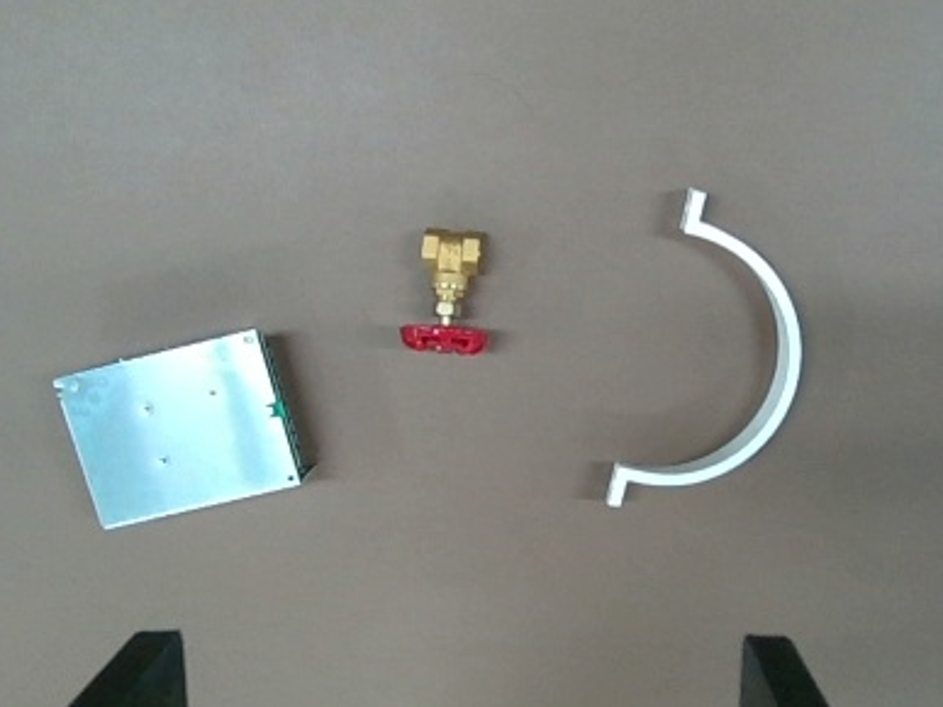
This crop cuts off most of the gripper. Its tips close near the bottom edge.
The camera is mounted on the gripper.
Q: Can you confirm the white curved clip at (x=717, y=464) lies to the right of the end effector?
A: Yes
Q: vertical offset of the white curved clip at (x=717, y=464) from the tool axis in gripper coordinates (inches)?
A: Down 2.2 in
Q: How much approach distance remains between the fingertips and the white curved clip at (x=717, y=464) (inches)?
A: 16.0 in
